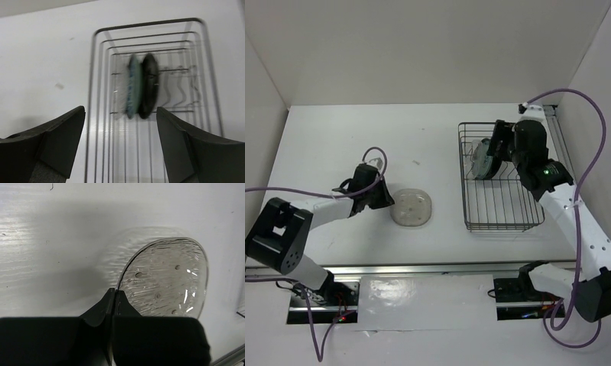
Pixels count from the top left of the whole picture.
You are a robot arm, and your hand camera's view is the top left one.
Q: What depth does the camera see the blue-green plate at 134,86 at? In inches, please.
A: 11 inches
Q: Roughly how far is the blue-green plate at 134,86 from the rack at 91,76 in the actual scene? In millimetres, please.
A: 200 millimetres
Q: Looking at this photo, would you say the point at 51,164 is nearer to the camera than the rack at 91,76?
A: yes
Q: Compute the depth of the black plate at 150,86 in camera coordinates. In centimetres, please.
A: 29 centimetres
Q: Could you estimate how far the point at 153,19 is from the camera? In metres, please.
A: 0.47 metres
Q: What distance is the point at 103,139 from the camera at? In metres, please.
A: 0.40 metres
